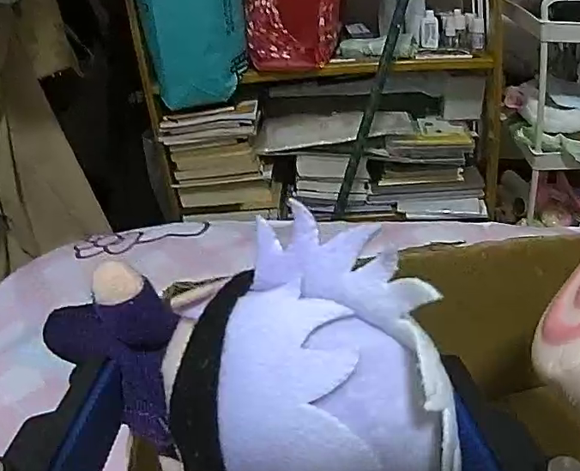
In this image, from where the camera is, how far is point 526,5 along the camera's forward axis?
816mm

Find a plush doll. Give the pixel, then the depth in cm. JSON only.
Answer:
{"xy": [323, 423], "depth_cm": 8.6}

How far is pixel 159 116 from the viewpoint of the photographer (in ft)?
3.276

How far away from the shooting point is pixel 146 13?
33.92 inches

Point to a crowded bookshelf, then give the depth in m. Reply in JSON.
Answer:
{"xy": [323, 54], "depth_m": 0.949}

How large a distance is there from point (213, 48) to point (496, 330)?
80.2 cm

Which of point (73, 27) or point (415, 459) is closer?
point (415, 459)

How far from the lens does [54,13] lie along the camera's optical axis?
90.1 cm

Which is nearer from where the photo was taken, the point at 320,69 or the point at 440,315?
the point at 440,315

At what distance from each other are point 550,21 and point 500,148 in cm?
33.8

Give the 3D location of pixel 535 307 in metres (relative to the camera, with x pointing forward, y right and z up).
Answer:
(0.237, 0.120, -0.035)

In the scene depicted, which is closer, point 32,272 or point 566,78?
point 32,272

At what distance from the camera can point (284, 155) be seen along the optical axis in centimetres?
108.9

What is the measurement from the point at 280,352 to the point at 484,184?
1.076 metres

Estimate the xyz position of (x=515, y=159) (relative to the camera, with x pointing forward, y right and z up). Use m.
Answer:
(1.088, 0.497, 0.166)

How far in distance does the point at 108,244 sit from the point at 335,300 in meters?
0.451

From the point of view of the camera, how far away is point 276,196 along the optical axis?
1101 millimetres

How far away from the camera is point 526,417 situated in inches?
10.36

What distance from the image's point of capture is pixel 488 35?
3.034 feet
